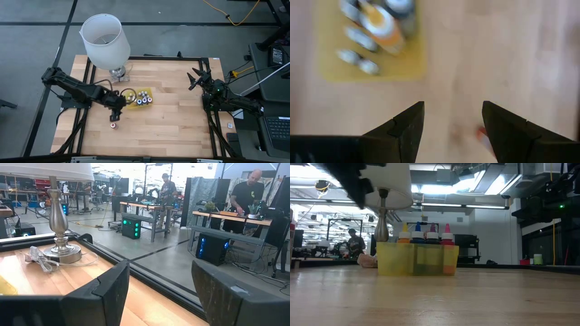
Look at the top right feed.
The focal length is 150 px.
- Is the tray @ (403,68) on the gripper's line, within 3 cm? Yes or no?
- no
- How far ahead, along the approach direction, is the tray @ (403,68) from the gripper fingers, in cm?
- Roughly 13.9 cm ahead of the tips.
